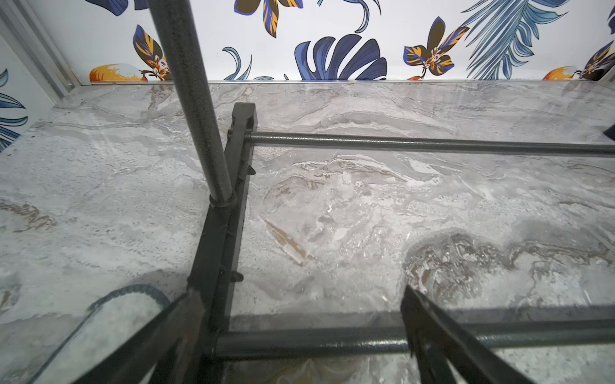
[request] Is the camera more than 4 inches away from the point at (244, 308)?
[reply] yes
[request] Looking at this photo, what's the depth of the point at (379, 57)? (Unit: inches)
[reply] The camera is 16.5 inches from the point at (379, 57).
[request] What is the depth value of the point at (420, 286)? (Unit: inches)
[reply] Maybe 6.5 inches.
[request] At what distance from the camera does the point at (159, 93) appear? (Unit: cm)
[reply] The camera is 32.7 centimetres from the point at (159, 93).
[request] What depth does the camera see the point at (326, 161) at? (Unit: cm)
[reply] I'd say 25.0 centimetres.
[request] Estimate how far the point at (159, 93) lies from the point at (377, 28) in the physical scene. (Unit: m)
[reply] approx 0.380 metres
